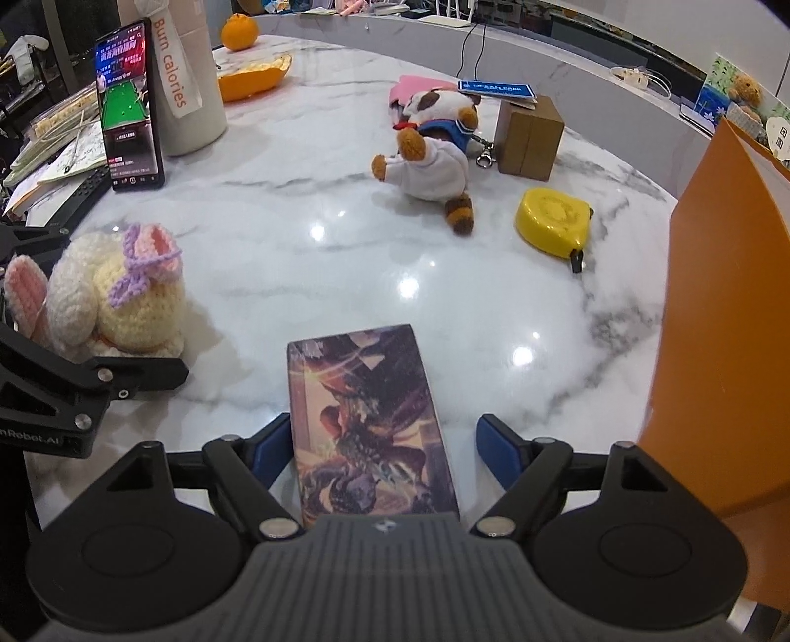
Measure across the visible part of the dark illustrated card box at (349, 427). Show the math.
Actual size ~ 5.0 cm
Edges: (292, 435), (437, 417)
Size in pixels = sqrt((437 - 292)**2 + (435 - 417)**2) = 146 px
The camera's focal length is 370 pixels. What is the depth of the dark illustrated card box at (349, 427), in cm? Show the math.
Depth = focal length * actual size / size in pixels = 370 * 5.0 / 146 = 12.7 cm
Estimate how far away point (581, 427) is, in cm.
16.2
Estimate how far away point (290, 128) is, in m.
0.316
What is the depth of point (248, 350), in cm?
18.3
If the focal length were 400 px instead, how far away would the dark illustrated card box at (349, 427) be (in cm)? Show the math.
Depth = focal length * actual size / size in pixels = 400 * 5.0 / 146 = 13.7 cm
